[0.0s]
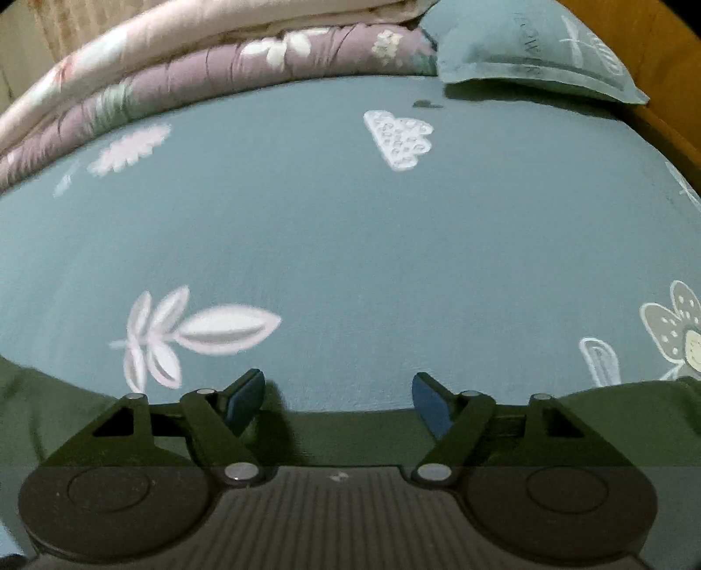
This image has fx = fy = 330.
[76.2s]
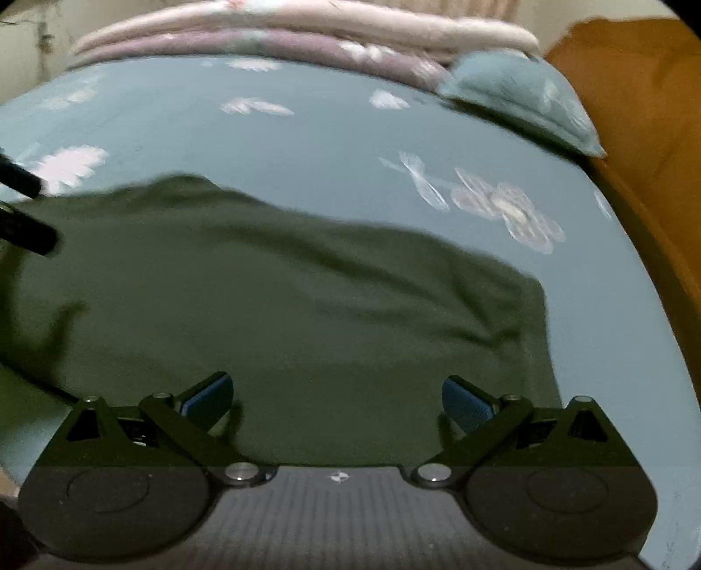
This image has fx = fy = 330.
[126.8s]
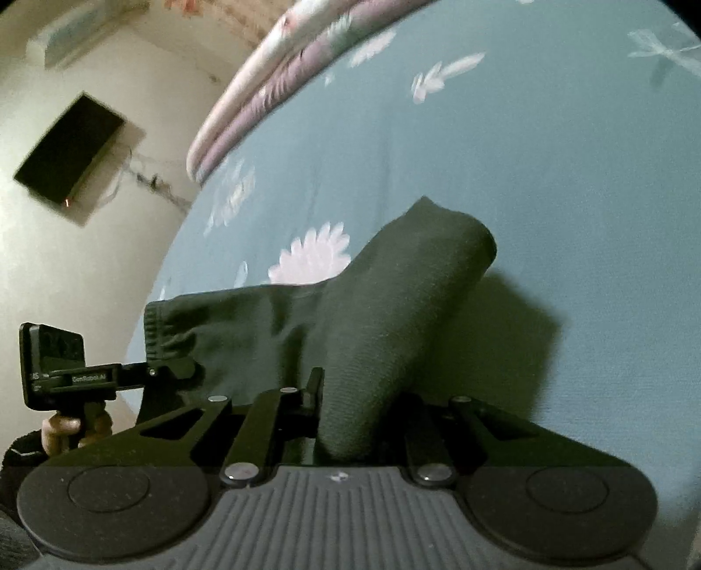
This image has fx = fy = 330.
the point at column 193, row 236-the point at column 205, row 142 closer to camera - The point at column 193, row 236
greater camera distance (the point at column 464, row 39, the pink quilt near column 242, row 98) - The pink quilt near column 242, row 98
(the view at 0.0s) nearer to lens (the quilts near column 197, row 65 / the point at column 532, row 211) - The point at column 532, row 211
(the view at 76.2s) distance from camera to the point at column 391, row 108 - 0.532 metres
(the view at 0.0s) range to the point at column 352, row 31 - 0.414 metres
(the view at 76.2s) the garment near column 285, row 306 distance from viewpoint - 0.197 metres
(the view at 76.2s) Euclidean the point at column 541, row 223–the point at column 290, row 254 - 0.330 metres
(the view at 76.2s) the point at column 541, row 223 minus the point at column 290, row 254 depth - 0.136 metres
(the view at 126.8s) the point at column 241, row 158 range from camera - 0.934 metres
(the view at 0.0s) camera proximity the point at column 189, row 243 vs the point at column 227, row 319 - The point at column 227, row 319
